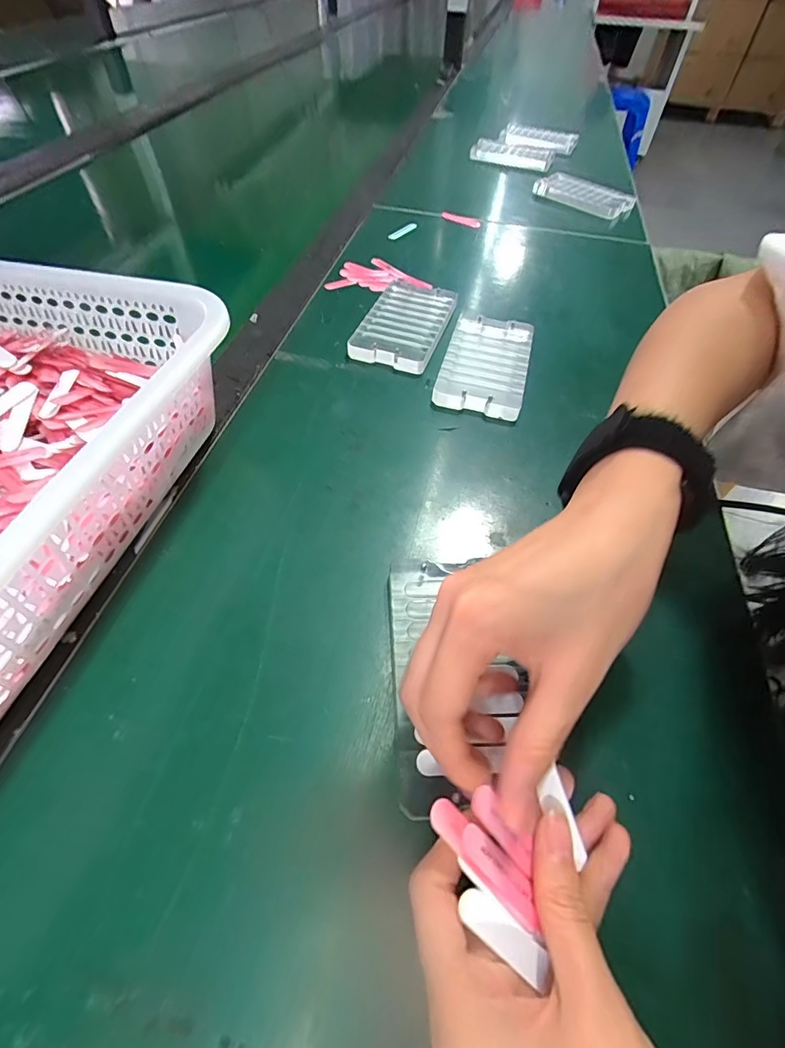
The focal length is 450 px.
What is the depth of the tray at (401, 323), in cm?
40.6
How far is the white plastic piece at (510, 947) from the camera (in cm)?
14.4
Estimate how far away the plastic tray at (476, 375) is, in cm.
37.4
